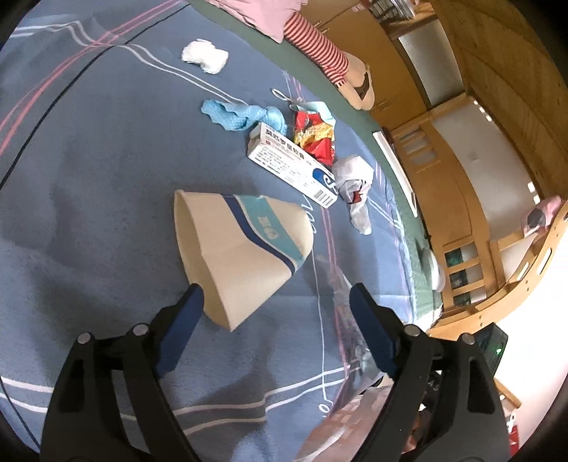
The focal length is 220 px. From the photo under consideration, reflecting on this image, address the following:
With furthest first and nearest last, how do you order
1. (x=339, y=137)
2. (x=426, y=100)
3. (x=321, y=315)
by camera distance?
(x=426, y=100) → (x=339, y=137) → (x=321, y=315)

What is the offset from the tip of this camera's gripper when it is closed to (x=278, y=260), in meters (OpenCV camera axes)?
(0.002, -0.015, 0.006)

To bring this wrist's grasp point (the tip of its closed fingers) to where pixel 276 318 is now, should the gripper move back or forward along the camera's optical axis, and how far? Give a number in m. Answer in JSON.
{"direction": "forward", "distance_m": 0.037}

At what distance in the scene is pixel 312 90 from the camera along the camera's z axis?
0.51 meters

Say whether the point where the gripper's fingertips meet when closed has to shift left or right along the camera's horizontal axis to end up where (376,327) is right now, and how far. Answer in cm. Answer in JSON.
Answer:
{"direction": "right", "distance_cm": 4.2}

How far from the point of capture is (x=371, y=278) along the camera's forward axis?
32.6cm

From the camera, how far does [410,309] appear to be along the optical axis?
0.44 metres

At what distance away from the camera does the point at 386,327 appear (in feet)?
0.24

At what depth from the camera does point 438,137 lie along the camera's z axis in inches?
47.42

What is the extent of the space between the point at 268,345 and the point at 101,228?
143 millimetres

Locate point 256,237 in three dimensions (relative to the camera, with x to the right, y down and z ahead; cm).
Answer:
(-1.1, 0.5, 13.7)

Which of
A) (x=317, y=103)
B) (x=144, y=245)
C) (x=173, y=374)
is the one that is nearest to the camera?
(x=173, y=374)

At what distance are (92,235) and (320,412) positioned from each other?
0.24 m

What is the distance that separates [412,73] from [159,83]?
1697 millimetres

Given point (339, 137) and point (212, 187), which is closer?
point (212, 187)

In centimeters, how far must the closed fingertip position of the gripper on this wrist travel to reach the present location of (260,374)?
7.4

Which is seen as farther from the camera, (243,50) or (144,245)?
(243,50)

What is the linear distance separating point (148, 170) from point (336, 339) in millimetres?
238

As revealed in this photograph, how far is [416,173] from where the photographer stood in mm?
1323

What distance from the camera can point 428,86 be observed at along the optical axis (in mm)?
1101

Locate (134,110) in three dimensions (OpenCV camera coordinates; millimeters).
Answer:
(-117, -99, 135)

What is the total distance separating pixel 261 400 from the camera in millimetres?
123

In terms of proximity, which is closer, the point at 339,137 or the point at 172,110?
the point at 172,110

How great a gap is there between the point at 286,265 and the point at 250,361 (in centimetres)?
7.5

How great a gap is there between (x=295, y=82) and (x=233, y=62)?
210mm

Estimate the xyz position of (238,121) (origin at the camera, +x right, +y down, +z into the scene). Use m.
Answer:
(-0.039, -0.115, 0.212)

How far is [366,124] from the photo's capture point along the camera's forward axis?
94.2 cm
